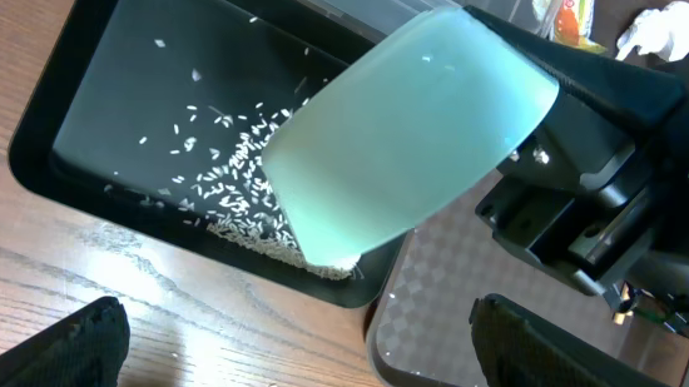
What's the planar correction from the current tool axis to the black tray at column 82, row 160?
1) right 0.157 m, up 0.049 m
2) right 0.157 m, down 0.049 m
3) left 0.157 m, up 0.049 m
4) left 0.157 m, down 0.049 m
4
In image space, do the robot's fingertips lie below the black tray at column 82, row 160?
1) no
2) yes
2
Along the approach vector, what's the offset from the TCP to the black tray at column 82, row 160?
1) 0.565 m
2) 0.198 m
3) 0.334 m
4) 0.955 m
2
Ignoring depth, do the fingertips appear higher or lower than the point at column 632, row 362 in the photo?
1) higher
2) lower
1
